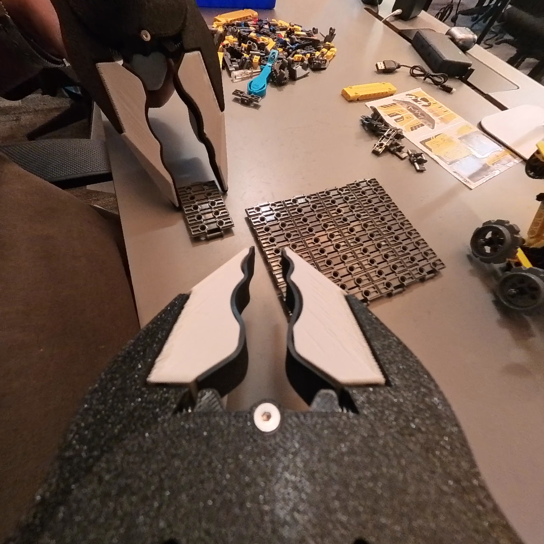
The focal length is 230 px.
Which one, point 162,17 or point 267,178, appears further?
point 267,178

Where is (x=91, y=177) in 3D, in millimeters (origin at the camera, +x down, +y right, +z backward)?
(-128, -245, -309)

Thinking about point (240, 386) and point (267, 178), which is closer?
point (240, 386)

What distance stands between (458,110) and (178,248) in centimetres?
46.9

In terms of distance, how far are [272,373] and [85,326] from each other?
0.124 metres

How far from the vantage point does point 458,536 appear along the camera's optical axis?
37 millimetres

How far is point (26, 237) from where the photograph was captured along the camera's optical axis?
0.497 feet

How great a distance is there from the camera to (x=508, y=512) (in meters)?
0.137

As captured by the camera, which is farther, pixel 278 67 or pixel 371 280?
pixel 278 67

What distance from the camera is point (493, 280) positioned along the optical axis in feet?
0.706

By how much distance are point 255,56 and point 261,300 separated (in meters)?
0.393

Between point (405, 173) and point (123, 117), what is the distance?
0.951 ft

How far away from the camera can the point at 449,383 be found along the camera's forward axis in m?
0.168

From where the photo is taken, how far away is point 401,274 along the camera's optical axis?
7.80 inches

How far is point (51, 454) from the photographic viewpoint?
108 mm

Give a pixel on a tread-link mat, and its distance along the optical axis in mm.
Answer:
(341,244), 208 mm

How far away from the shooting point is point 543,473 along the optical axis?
148 millimetres

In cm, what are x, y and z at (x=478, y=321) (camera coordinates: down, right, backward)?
(4.2, 17.6, -19.4)
